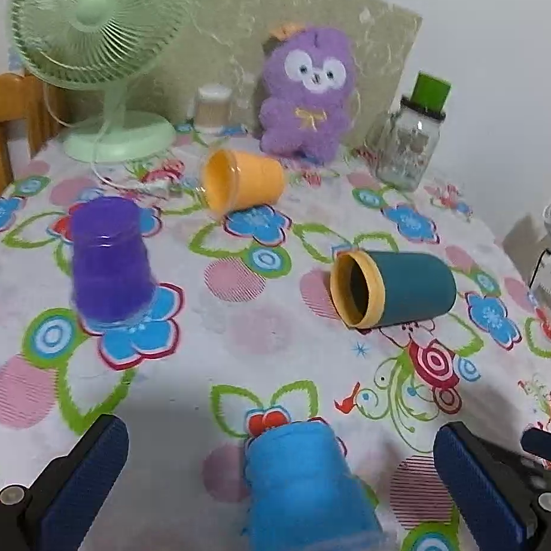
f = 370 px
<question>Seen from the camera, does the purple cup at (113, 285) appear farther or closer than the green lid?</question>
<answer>closer</answer>
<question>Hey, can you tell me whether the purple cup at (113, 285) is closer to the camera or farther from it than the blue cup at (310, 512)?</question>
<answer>farther</answer>
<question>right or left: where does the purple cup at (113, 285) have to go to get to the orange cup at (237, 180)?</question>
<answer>right</answer>
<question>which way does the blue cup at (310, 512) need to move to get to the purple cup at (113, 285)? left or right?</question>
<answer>left</answer>
